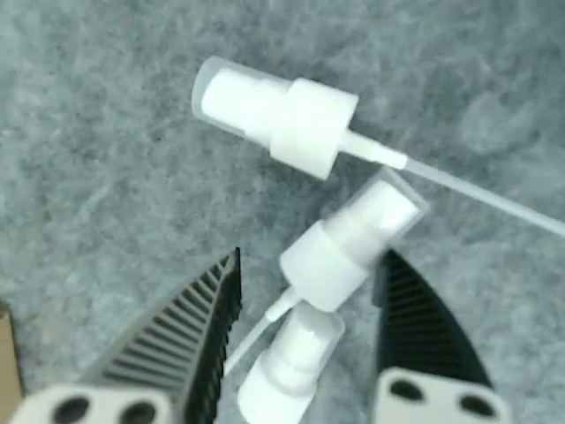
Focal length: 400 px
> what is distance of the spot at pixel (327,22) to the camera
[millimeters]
Estimated at 114 millimeters.
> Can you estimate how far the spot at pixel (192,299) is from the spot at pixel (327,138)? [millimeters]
55 millimeters or so.
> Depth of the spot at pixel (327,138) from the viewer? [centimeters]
Looks like 10.2 centimeters.
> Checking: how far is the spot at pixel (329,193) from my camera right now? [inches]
4.9 inches or so.
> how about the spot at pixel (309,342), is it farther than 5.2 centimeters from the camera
yes
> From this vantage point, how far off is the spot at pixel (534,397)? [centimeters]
It's about 13.3 centimeters away.
